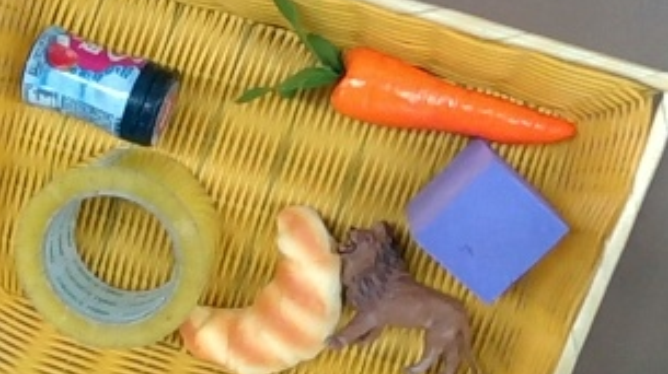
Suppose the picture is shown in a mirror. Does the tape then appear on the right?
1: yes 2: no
1
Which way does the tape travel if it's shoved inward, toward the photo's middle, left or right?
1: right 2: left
1
